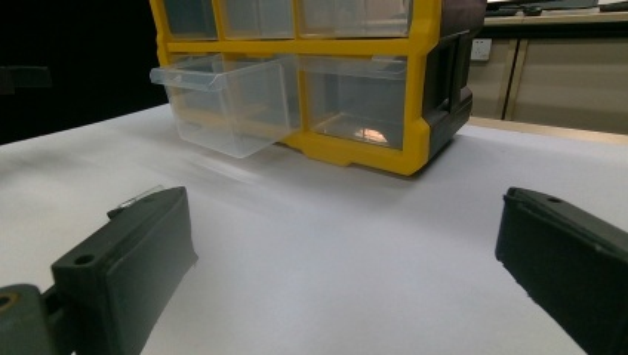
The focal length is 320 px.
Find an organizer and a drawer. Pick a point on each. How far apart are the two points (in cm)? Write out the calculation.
Organizer: pixel (371, 89), depth ≈ 28.9 cm
Drawer: pixel (225, 104), depth ≈ 28.0 cm
Offset in the image plane ≈ 12.9 cm
Depth offset = 28.9 - 28.0 = 0.9 cm
Straight-line distance = √(offset in the image plane² + depth offset²) = √(12.9² + 0.9²) = 12.9 cm
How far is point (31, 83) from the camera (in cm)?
33.8
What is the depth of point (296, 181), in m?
0.31
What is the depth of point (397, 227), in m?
0.23
